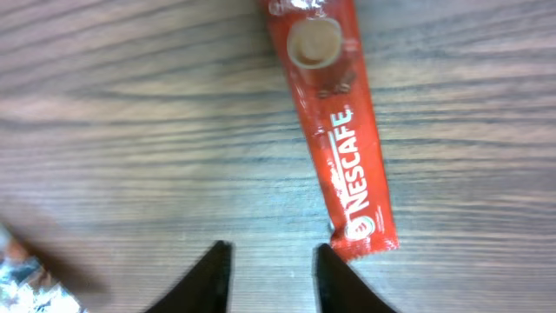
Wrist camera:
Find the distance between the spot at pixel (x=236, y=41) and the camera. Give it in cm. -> 10.7 cm
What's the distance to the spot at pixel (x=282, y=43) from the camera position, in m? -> 0.100 m
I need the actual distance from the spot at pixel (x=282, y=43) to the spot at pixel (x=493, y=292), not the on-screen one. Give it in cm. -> 17.4 cm
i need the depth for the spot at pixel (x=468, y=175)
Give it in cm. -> 12.4 cm
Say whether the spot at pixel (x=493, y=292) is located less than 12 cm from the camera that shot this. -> no
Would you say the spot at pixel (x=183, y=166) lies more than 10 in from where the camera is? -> no
